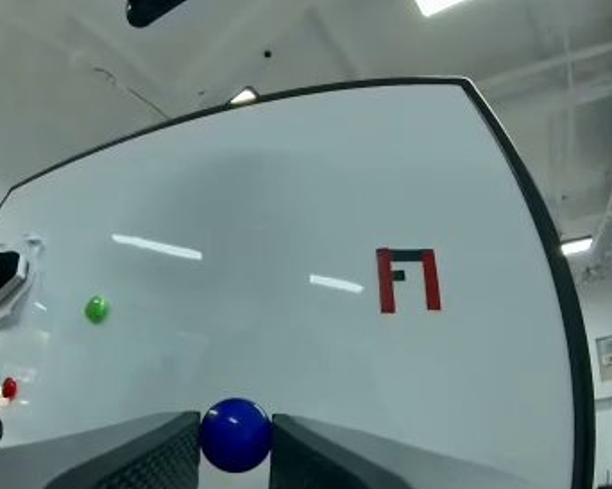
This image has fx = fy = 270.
(1) Which sits further from the lens, the spot at pixel 274,185 or the round blue magnet @ 237,436? Format: JSON
Solution: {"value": "spot at pixel 274,185"}
(2) What's the camera's distance to the spot at pixel 364,128, in inches? Format: JSON
Solution: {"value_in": 13.4}
(3) What's the as-the-crow-flies distance from the round blue magnet @ 237,436 to the spot at pixel 410,223, in inches? Format: JSON
Solution: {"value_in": 8.8}
(4) Which is farther from the spot the photo was taken from, the spot at pixel 410,223 or the spot at pixel 408,137? Format: JSON
Solution: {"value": "spot at pixel 408,137"}
